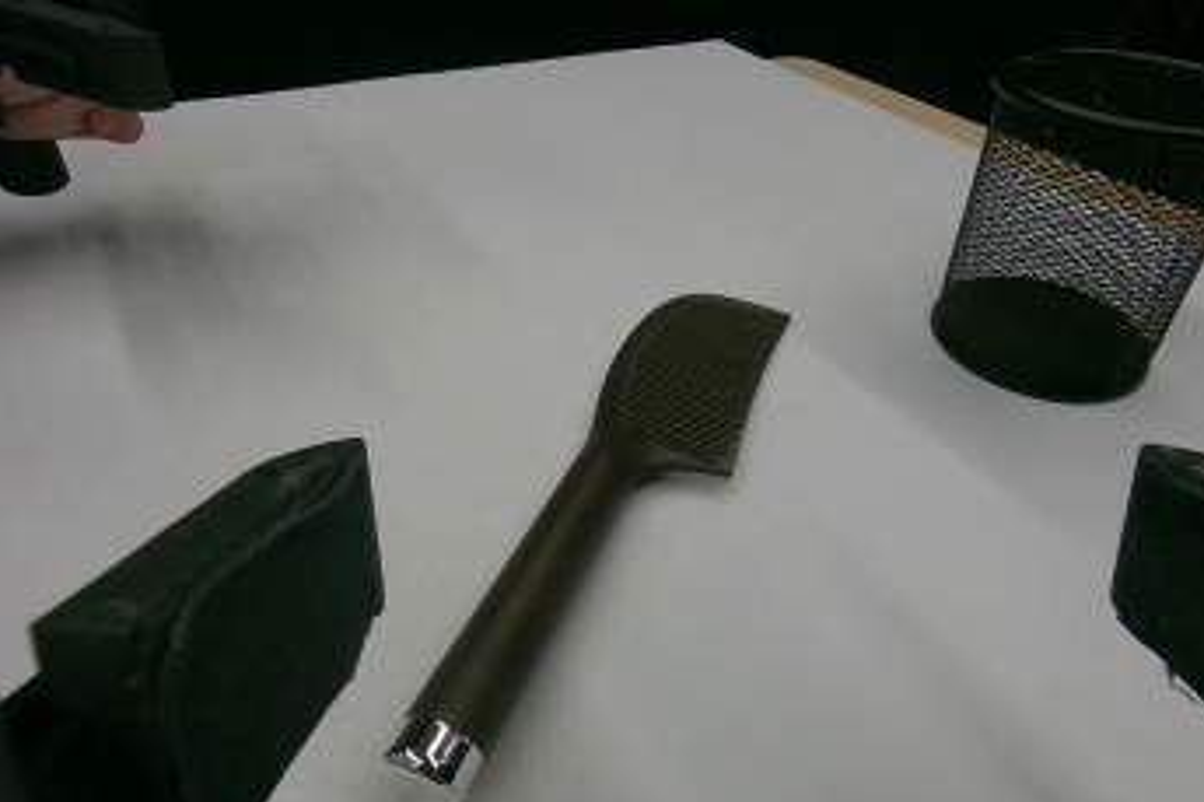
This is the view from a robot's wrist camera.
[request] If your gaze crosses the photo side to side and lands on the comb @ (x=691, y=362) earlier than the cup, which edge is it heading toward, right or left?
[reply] right
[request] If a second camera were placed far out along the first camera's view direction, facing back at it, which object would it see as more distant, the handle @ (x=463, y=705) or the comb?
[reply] the handle
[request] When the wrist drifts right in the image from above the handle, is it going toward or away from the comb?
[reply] toward
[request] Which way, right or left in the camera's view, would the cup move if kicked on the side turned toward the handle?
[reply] right
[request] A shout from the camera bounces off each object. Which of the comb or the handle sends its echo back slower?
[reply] the comb
